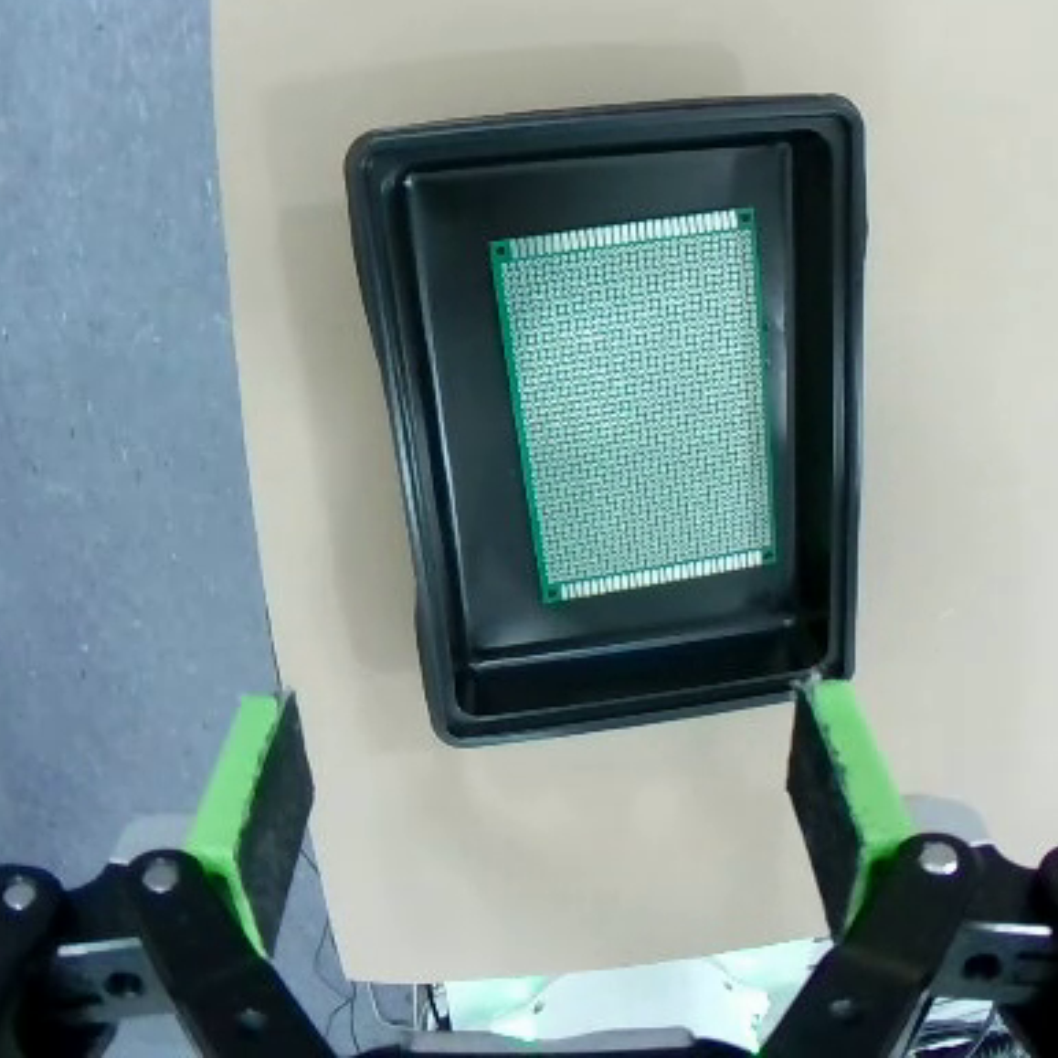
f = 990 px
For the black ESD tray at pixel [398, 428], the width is 0.13 meters.
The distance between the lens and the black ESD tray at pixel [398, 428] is 0.26 meters.
